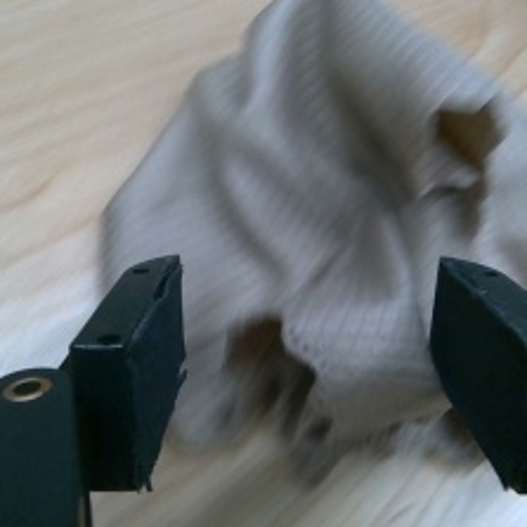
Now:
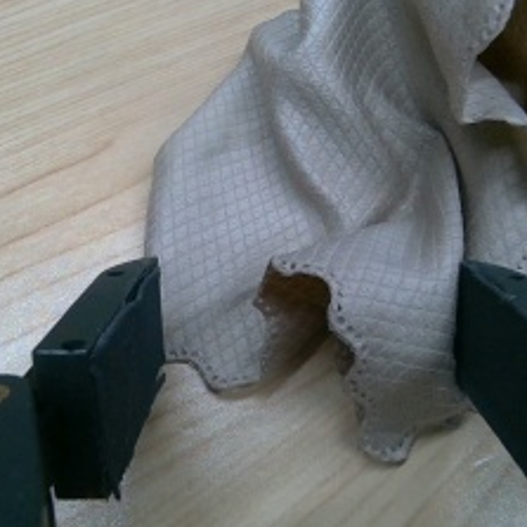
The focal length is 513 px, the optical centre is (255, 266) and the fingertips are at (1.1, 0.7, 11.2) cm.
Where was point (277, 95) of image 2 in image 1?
[226, 150]
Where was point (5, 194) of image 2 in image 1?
out of view
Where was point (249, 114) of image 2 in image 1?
[191, 164]
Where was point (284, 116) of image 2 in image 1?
[234, 172]
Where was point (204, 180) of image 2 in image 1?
[156, 230]
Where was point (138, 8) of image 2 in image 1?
[74, 36]
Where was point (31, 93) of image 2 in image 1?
out of view
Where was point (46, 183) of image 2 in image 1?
out of view
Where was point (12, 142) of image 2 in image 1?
out of view
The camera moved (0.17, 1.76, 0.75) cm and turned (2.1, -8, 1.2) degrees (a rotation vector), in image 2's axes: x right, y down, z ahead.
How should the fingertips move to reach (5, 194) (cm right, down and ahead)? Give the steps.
In image 1: out of view, so can't triangulate
Depth ≈ 12.8 cm
Right of the camera = (x - centre x) × depth / focal length = (5 - 255) × 12.8 / 513 = -6.2 cm
Down from the camera = (y - centre y) × depth / focal length = (194 - 266) × 12.8 / 513 = -1.8 cm
Offset = (right, down, depth) - fingertips = (-6.2, -1.8, 12.8) - (1.1, 0.7, 11.2) = (-7.3, -2.5, 1.6) cm
Is that point where the fingertips would close? no
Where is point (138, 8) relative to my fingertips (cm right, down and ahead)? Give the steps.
In image 1: (74, 36)
Lens distortion: small
Corrected for the turn = (74, 36) rotated by (-2.1, 8, -1.2) degrees = (149, 69)
Shift in y = 69 - 8 = 61 px
Pixels from centre = 69 - 266 = -197 px
Depth = (focal length × move down - pixels from centre × move ahead) / shift = (513 × 1.76 - (-197) × 0.75) / 61 = (902.88 - (-147.75)) / 61 = 1050.63 / 61 = 17.2 cm
Right of the camera = (x - centre x) × depth / focal length = (138 - 255) × 17.2 / 513 = -3.9 cm
Down from the camera = (y - centre y) × depth / focal length = (8 - 266) × 17.2 / 513 = -8.7 cm
Offset = (right, down, depth) - fingertips = (-3.9, -8.7, 17.2) - (1.1, 0.7, 11.2) = (-5.0, -9.4, 6.0) cm
Is that point where the fingertips would close? no
